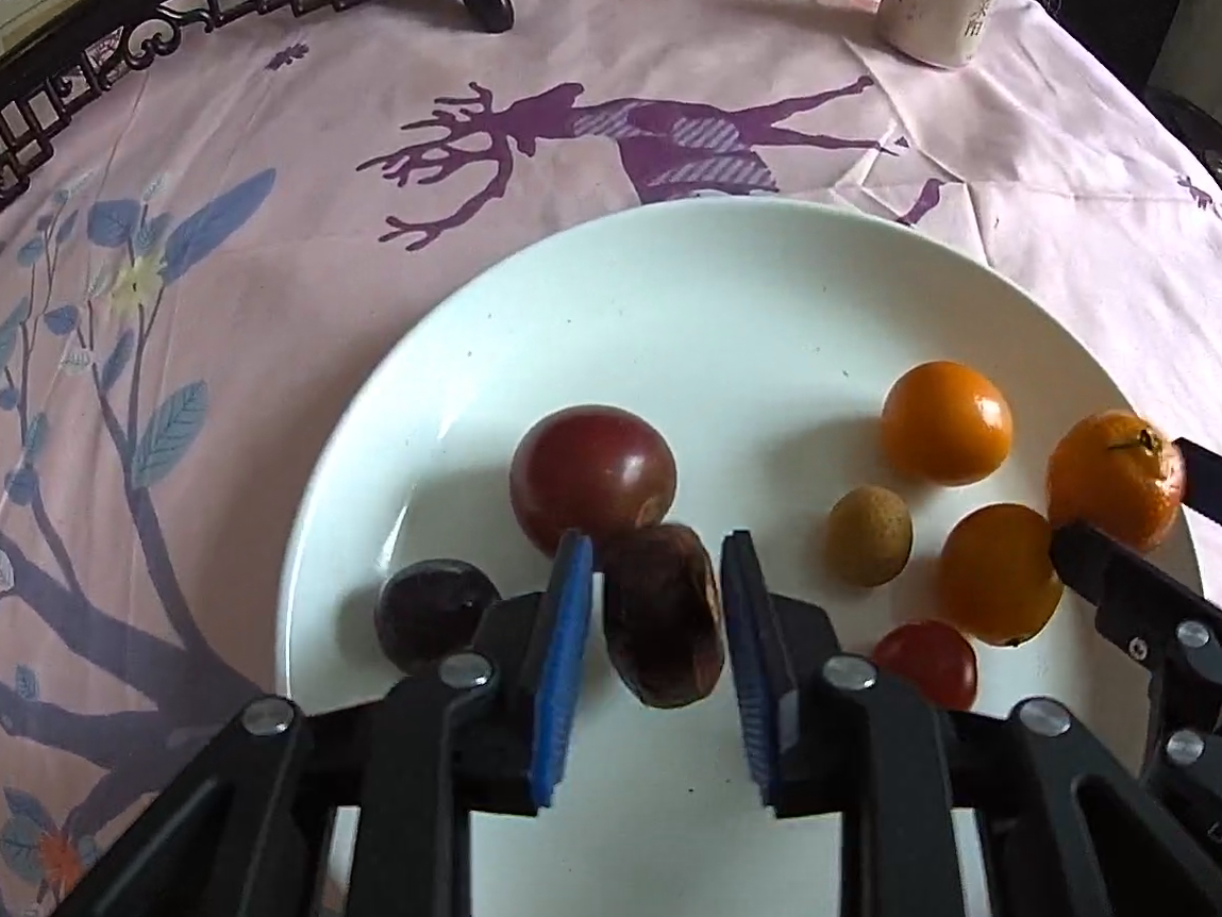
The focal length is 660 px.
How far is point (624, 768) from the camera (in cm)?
14.1
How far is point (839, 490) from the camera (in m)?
0.182
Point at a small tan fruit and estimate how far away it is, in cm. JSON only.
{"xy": [870, 534], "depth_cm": 15.5}
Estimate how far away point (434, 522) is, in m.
0.162
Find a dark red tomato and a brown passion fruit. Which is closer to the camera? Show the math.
Dark red tomato: at (593, 473), depth: about 14.4 cm
Brown passion fruit: at (663, 612), depth: about 11.9 cm
Comparison: 11.9 < 14.4
Closer: brown passion fruit
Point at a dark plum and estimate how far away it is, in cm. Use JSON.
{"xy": [435, 610], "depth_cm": 13.4}
